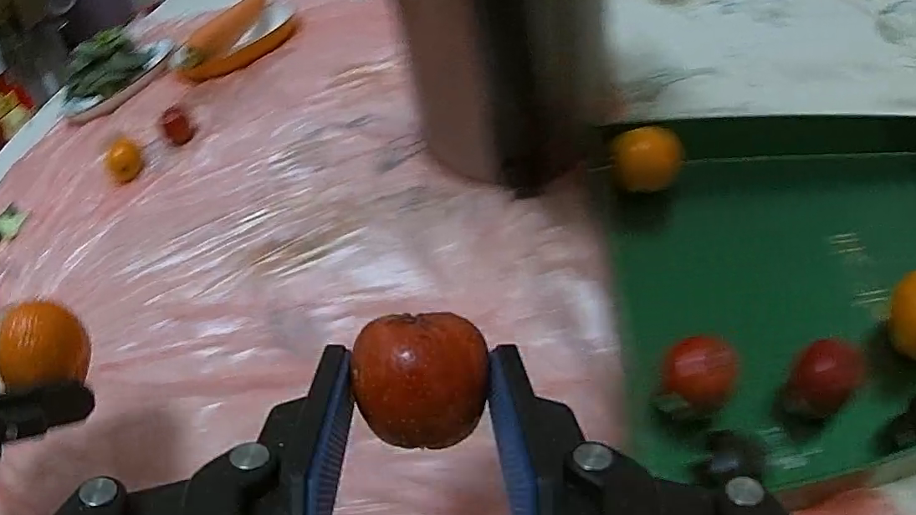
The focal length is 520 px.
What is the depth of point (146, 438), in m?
0.205
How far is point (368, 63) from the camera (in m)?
0.455
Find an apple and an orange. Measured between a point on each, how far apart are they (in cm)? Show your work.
Apple: pixel (420, 379), depth: about 10.3 cm
Orange: pixel (42, 342), depth: about 14.7 cm
Difference in the image plane: about 13.8 cm
Depth difference = 14.7 - 10.3 = 4.4 cm
Distance = sqrt(difference in the image plane^2 + depth difference^2) = sqrt(13.8^2 + 4.4^2) = 14.5 cm
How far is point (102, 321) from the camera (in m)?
0.281
